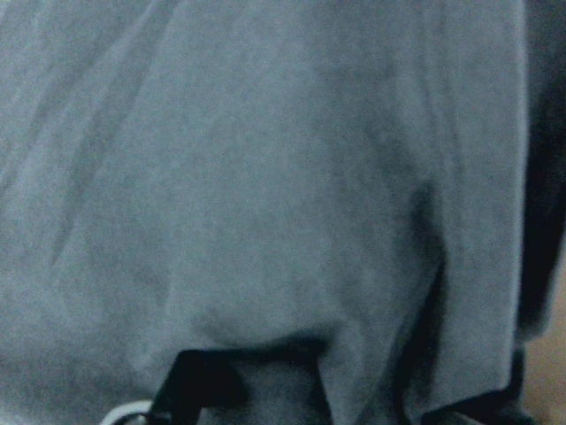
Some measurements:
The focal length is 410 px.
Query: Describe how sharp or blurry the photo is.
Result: The photo is soft and somewhat blurry, with visible grain.
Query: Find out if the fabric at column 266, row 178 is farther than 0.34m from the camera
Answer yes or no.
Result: no
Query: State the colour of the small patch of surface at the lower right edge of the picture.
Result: Brownish tan
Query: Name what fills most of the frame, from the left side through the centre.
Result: It is a piece of soft, creased fabric.
